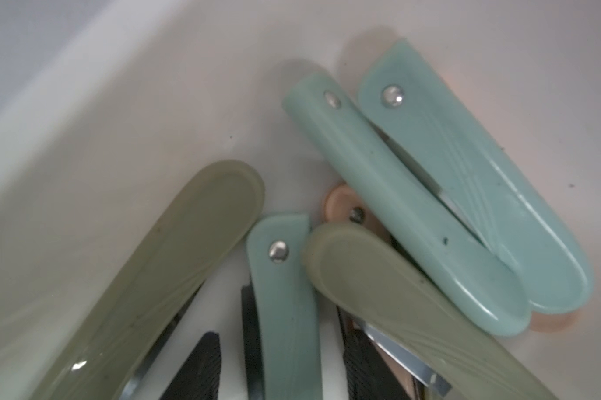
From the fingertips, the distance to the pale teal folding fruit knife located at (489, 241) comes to 7 centimeters.
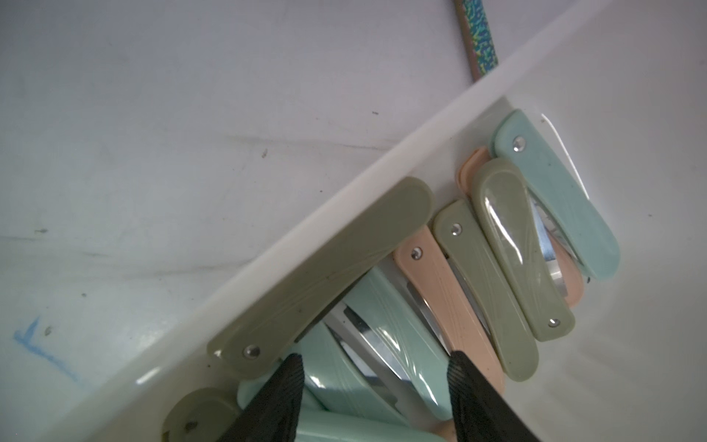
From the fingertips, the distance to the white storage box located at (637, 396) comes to 13 centimeters.
